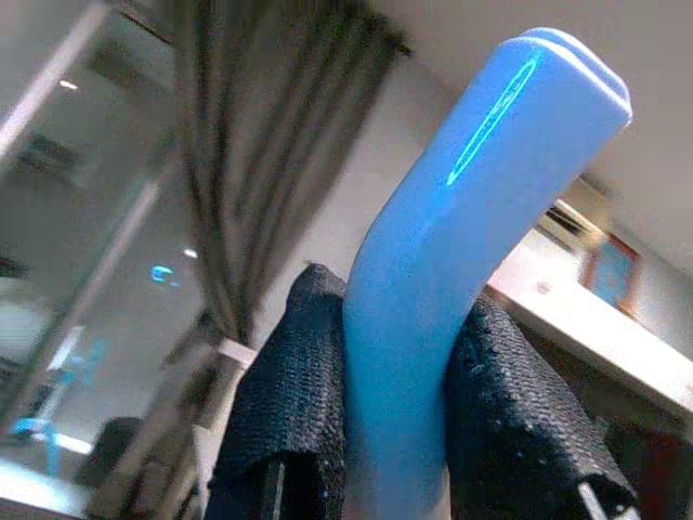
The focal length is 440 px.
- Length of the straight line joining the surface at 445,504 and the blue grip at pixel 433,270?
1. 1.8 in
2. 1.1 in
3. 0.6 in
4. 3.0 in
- 1.
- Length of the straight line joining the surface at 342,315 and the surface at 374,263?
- 0.4 in
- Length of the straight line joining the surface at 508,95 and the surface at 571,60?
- 0.4 in
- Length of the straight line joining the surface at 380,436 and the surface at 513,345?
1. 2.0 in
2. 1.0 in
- 2.
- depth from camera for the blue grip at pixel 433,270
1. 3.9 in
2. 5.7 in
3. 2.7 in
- 3.
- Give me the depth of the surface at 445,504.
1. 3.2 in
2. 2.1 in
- 1.
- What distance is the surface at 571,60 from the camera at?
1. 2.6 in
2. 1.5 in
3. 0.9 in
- 1.
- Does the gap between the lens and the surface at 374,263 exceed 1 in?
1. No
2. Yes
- 2.
